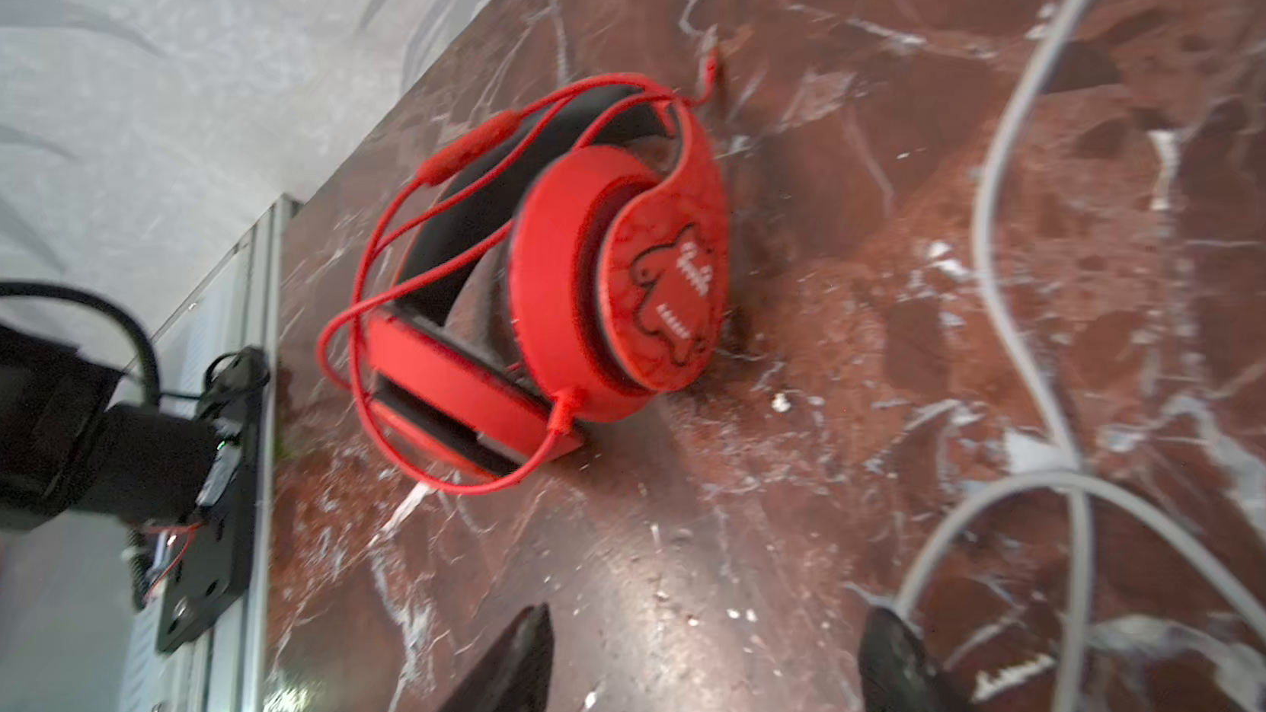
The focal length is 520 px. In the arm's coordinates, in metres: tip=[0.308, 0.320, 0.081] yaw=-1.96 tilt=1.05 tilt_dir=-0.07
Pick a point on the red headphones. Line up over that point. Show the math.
Red headphones: pixel (583, 246)
Spot straight below the gripper: (811, 633)
Offset right in the picture ≈ -0.032 m
Offset up in the picture ≈ 0.092 m
Picture right, in the arm's axes = (cos(yaw), sin(yaw)) = (cos(-1.96), sin(-1.96)) = (-0.379, -0.925)
Picture up, in the arm's axes = (-sin(yaw), cos(yaw)) = (0.925, -0.379)
Move = offset right * picture right + offset up * picture up = -0.032 * (-0.379, -0.925) + 0.092 * (0.925, -0.379) = (0.097, -0.005) m
New position = tip + move = (0.308, 0.320) + (0.097, -0.005) = (0.405, 0.315) m
Distance to move = sqrt(0.097^2 + (-0.005)^2) = 0.097 m
Lined up to begin with (within 0.02 m)? 0.097 >= 0.02, so no
